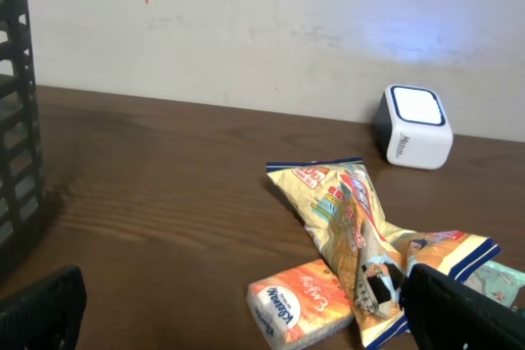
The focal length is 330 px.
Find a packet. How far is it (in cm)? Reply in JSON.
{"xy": [298, 305], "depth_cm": 23.8}
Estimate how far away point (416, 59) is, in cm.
54.3
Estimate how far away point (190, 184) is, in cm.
39.9
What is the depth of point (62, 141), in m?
0.448
